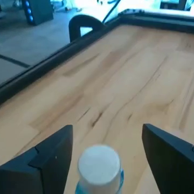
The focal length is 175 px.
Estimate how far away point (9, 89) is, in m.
0.280
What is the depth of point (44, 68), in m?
0.330
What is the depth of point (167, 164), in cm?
7.8
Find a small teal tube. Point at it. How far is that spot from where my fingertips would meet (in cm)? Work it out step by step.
Where the fingertips would meet: pixel (109, 128), depth ≈ 11.0 cm
Small teal tube: pixel (100, 167), depth ≈ 8.7 cm
Forward = object depth − fingertip depth = 8.7 − 11.0 = -2.3 cm
Right of the fingertips ≈ -0.6 cm
Down from the fingertips ≈ 1.5 cm
Straight-line distance = √(forward² + right² + down²) = √((-2.3)² + (-0.6)² + 1.5²) = 2.8 cm
